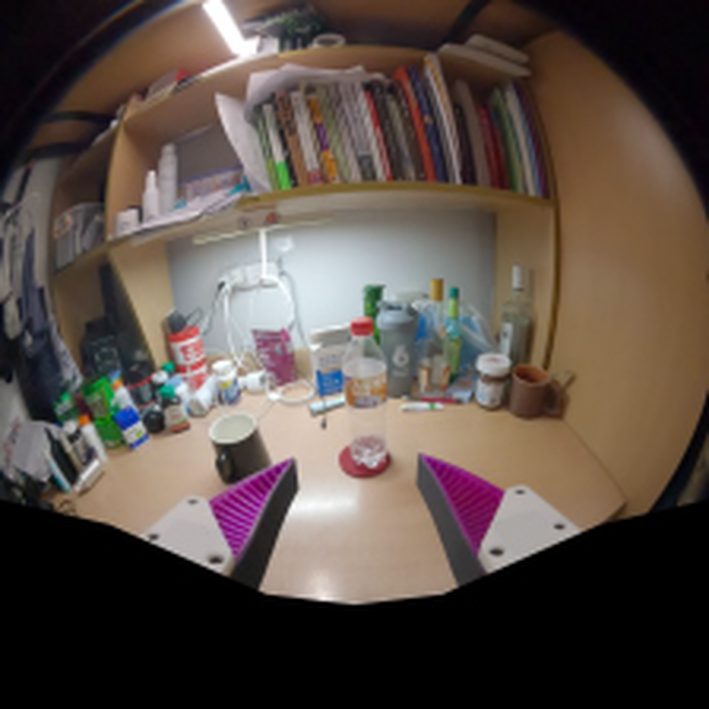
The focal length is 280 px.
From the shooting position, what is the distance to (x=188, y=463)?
18.01 inches

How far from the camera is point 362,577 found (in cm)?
26.4

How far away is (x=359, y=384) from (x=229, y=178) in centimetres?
66.7

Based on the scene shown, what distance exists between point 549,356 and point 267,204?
71.0 cm

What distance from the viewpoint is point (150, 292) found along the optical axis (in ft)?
1.966

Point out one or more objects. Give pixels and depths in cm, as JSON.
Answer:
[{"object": "light wooden desk", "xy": [349, 523], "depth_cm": 35.2}, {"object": "dark cup", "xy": [238, 447], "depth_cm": 39.9}, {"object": "red coaster", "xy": [356, 470], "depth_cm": 45.4}]

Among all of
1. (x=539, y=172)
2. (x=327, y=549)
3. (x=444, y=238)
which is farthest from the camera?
(x=444, y=238)

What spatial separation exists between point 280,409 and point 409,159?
0.628 metres

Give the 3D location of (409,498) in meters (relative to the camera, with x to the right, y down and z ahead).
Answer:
(0.085, 0.232, 0.392)

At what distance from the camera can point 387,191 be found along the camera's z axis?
0.434m

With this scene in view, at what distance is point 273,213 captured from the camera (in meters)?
0.481

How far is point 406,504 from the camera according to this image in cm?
37.9

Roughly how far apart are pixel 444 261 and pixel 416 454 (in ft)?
2.047

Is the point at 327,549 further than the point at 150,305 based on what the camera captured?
No

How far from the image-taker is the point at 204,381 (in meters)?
0.732

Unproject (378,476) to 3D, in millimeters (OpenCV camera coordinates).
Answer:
(38, 213, 443)

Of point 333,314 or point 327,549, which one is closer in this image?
point 327,549

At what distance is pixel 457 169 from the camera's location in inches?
15.91
